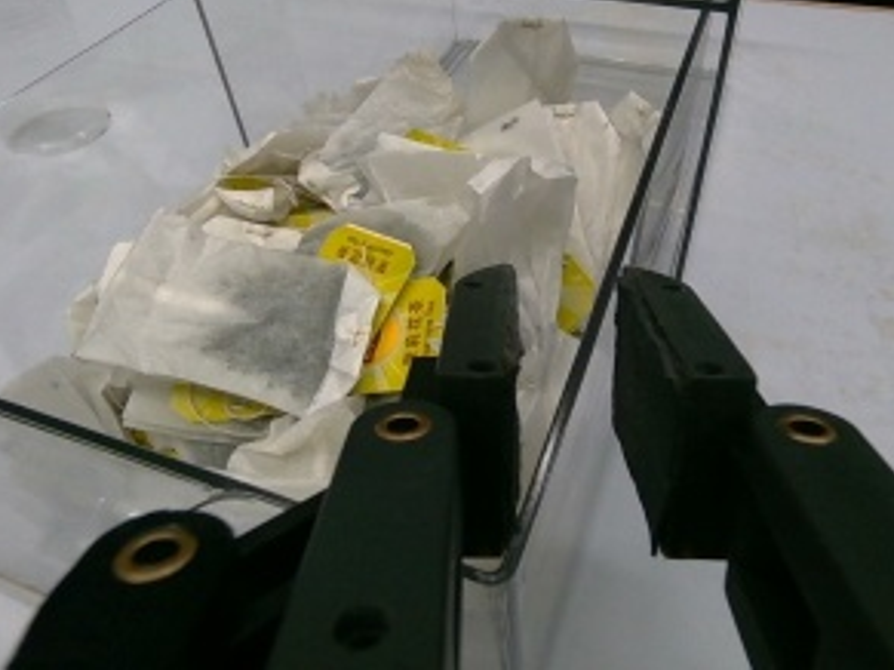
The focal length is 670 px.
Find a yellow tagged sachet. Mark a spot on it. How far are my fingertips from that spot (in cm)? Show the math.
Where the fingertips would meet: pixel (564, 339), depth ≈ 11.2 cm
Yellow tagged sachet: pixel (410, 333), depth ≈ 14.7 cm
Ahead = object depth − fingertip depth = 14.7 − 11.2 = 3.5 cm
Right of the fingertips ≈ -3.1 cm
Down from the fingertips ≈ 0.1 cm
Distance = √(ahead² + right² + down²) = √(3.5² + (-3.1)² + 0.1²) = 4.7 cm
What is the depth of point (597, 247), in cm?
16.7
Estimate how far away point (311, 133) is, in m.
0.198
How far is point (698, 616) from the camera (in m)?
0.163
